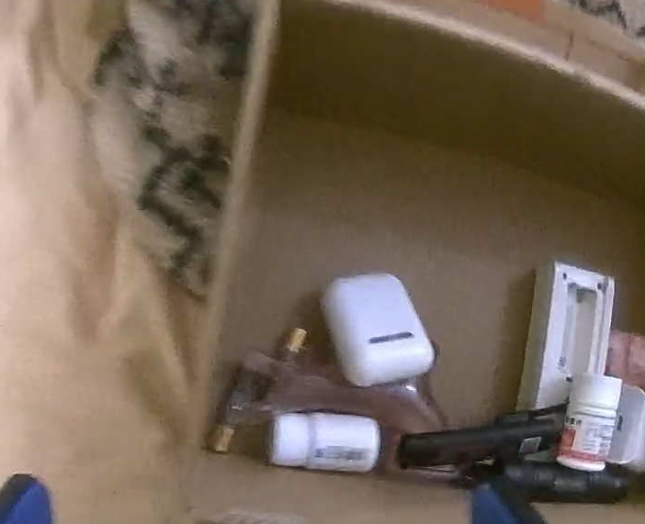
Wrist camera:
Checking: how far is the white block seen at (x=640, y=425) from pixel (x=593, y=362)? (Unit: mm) Straight line: 44 millimeters.
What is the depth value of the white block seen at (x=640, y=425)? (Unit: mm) Approximately 262 millimeters.
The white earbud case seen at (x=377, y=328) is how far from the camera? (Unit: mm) I'd say 252 millimeters.
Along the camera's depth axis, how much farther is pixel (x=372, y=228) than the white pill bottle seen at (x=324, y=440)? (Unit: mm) 45 millimeters farther.
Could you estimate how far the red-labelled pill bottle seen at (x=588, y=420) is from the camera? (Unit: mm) Approximately 252 millimeters.
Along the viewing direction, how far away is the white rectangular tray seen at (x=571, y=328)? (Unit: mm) It's 285 millimeters away.
